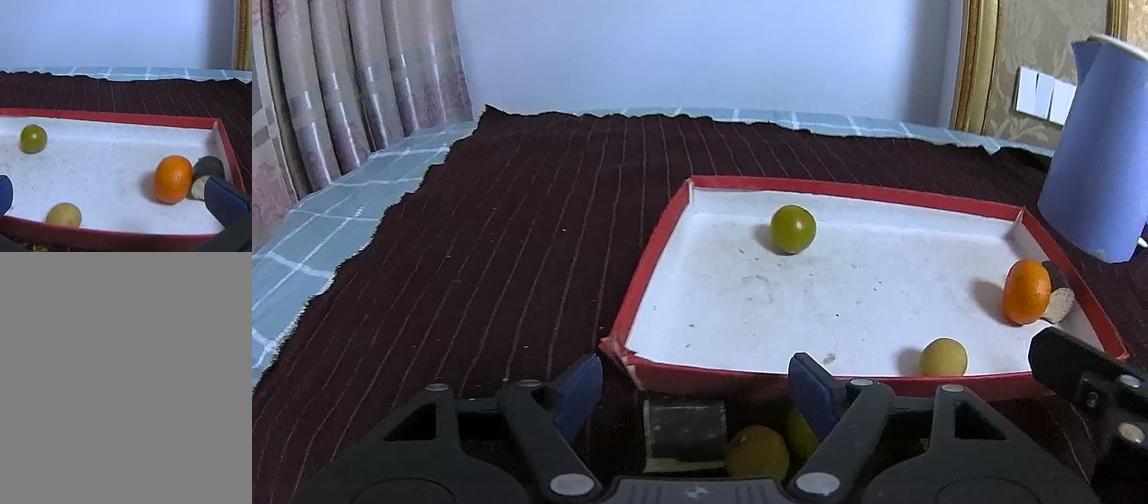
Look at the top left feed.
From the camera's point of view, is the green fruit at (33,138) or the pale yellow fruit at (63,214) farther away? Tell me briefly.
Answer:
My answer is the green fruit.
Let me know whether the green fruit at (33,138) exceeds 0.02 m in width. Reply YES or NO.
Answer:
YES
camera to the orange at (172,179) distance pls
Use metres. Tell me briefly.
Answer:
0.237 m or so.
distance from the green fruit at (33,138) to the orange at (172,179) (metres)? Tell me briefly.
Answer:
The distance is about 0.174 m.
